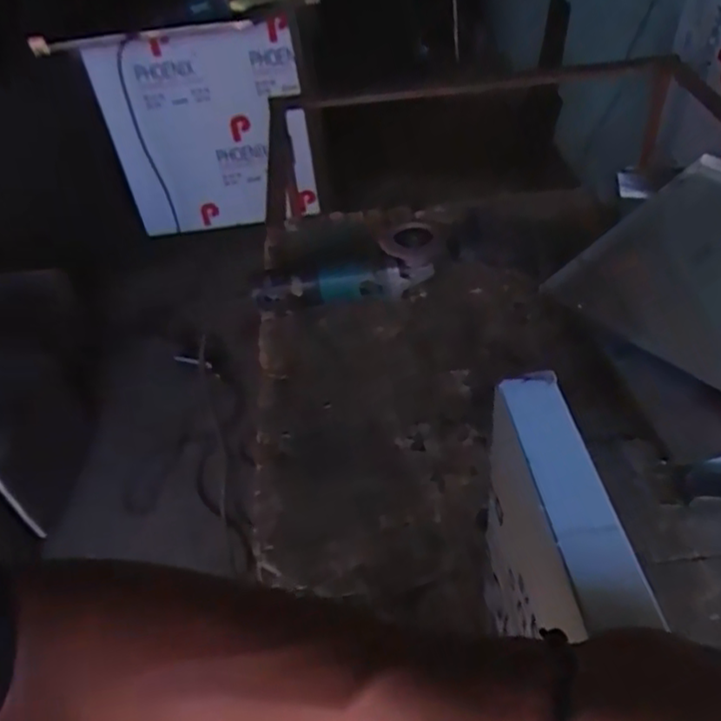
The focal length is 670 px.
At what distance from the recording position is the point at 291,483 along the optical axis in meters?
0.78

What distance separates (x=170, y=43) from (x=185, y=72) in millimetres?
115

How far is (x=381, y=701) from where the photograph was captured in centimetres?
25.4

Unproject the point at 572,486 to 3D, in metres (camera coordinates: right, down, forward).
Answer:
(0.112, 0.067, 0.353)

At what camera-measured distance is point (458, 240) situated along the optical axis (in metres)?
1.09

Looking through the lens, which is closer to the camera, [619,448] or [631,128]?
[619,448]

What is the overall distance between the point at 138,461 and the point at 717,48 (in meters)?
1.81

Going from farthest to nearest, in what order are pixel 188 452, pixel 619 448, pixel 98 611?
pixel 188 452
pixel 619 448
pixel 98 611

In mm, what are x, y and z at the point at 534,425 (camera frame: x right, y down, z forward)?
(99, 37, 381)

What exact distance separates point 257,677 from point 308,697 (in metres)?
0.02

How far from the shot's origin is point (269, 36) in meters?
1.94

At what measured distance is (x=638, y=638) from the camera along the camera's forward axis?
0.916ft

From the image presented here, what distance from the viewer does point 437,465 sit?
2.555ft

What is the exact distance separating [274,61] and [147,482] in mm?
1342

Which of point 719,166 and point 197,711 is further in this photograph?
point 719,166

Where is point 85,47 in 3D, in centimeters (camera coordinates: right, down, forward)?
(-95.2, -108.5, 231.6)

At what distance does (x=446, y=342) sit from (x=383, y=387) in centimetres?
12.3

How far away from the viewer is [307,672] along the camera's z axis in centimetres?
26.4

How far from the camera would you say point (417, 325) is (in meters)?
0.96

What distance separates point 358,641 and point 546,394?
0.20m

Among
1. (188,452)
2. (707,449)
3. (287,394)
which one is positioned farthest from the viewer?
(188,452)

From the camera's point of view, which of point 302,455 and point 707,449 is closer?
point 707,449

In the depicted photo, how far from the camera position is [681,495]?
71.1 cm
